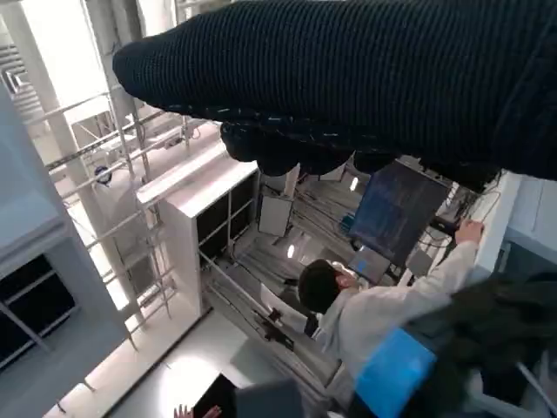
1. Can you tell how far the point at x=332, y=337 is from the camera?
I'd estimate 117.2 centimetres.
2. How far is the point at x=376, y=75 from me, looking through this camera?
The depth is 6.0 centimetres.
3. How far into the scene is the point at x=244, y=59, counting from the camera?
That's 6.9 centimetres.
